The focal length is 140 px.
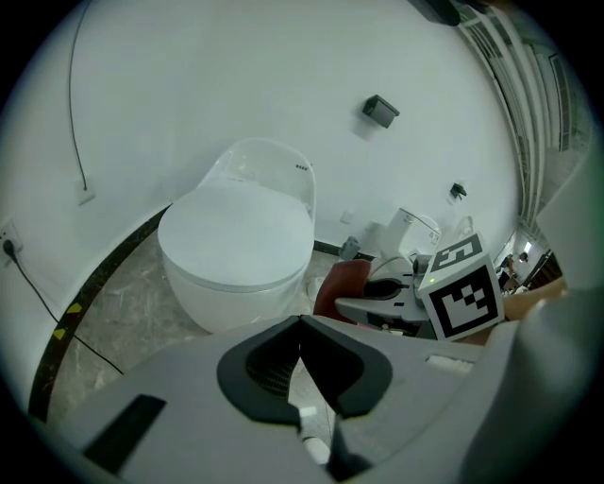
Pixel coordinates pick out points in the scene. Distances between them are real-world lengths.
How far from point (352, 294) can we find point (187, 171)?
1085mm

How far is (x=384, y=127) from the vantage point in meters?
0.611

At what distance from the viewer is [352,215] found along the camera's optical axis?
1.010 m

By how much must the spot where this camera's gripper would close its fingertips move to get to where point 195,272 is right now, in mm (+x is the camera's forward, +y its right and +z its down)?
(59, -153, -11)

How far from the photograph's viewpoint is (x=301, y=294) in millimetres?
746

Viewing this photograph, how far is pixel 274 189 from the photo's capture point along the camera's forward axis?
0.533 meters

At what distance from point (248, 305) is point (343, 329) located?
0.188 meters

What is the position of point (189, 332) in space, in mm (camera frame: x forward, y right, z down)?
(388, -405, 328)

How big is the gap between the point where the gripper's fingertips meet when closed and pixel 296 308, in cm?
61.7

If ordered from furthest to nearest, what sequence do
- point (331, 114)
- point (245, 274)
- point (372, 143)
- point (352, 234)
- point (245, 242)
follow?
1. point (352, 234)
2. point (372, 143)
3. point (331, 114)
4. point (245, 242)
5. point (245, 274)

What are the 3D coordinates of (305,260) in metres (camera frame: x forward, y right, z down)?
(0.291, 0.009, 0.038)

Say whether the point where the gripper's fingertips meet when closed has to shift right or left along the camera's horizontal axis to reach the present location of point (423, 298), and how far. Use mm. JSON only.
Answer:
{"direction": "right", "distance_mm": 91}

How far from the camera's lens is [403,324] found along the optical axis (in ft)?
0.389

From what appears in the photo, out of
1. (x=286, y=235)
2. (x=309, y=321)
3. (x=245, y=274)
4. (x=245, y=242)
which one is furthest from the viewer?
(x=286, y=235)

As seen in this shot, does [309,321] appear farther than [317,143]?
No

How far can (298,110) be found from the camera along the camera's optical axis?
61.4 centimetres

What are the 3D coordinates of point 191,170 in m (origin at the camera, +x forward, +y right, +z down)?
(0.714, -0.690, -0.450)

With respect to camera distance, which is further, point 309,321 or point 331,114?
point 331,114

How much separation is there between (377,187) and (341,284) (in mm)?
961

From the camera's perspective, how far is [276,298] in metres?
0.246

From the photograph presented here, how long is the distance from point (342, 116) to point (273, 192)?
0.656m

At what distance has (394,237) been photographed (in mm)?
821

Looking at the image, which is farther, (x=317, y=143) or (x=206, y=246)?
(x=317, y=143)

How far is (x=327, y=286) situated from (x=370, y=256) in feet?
4.013

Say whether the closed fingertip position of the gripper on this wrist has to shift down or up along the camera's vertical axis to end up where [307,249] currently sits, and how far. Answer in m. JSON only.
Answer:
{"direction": "up", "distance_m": 0.037}

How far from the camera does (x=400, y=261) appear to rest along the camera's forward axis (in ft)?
2.402

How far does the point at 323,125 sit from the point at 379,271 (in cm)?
98.3
